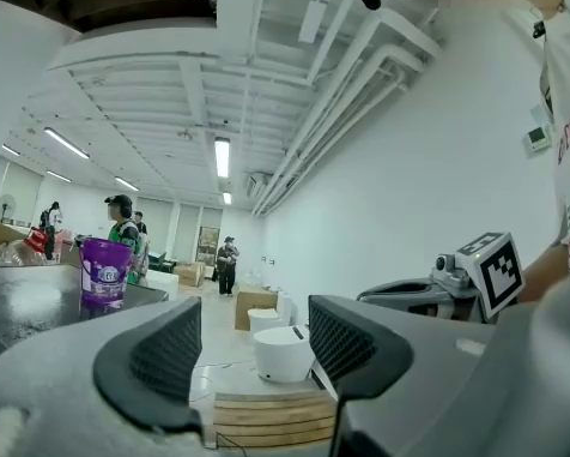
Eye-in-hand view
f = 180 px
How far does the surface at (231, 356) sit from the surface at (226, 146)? 2.58 m
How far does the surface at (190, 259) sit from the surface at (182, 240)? 0.58 m
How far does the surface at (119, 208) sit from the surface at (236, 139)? 1.73 m
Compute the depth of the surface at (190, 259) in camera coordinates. 4.48 m
